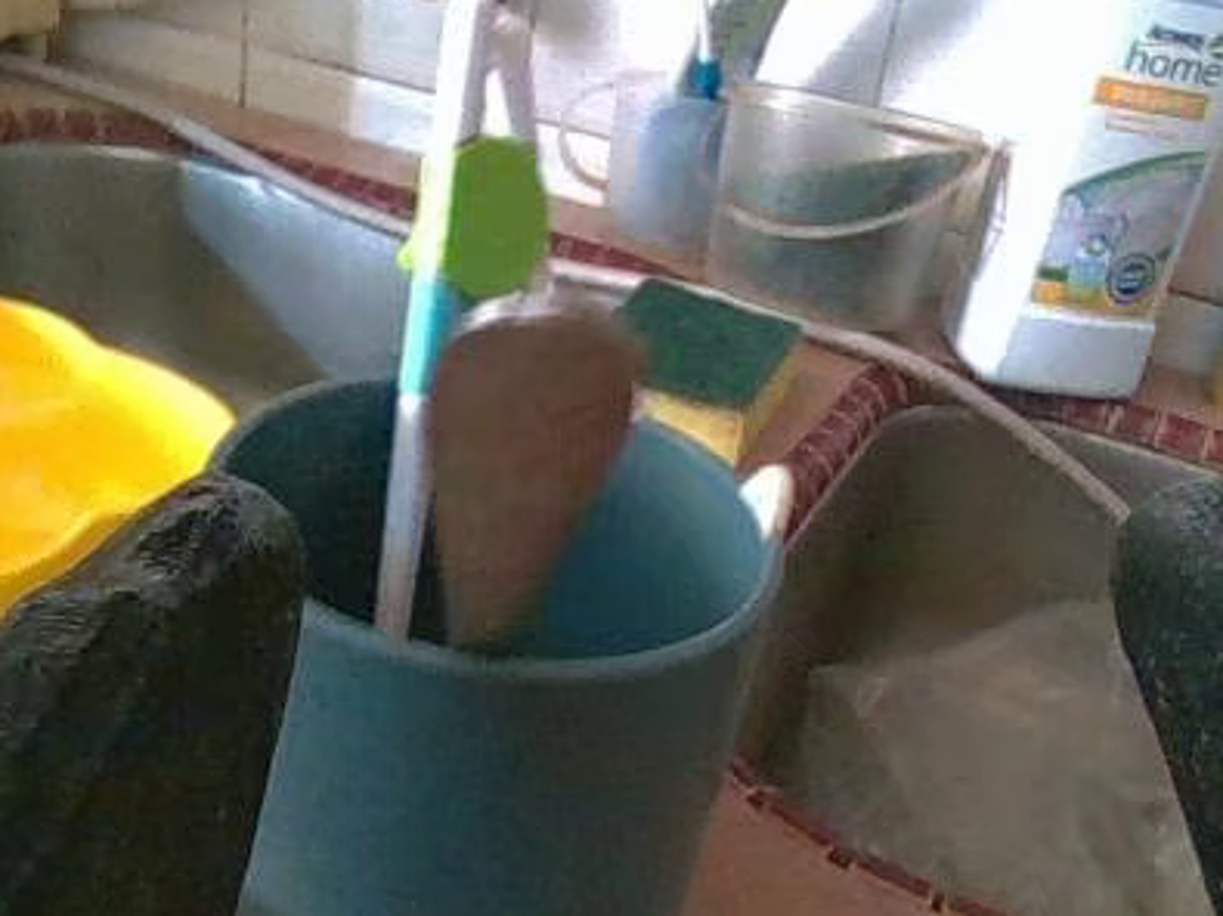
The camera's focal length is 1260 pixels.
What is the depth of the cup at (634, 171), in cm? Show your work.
Real span: about 8.0 cm
Endpoints: (624, 243), (649, 71)
Span in the image = sqrt((649 - 624)^2 + (243 - 71)^2) = 174 px
Depth = focal length * real span / span in the image = 1260 * 8.0 / 174 = 57.9 cm
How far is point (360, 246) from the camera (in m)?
0.635
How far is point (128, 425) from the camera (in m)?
0.279
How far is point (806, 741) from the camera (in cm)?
45.1
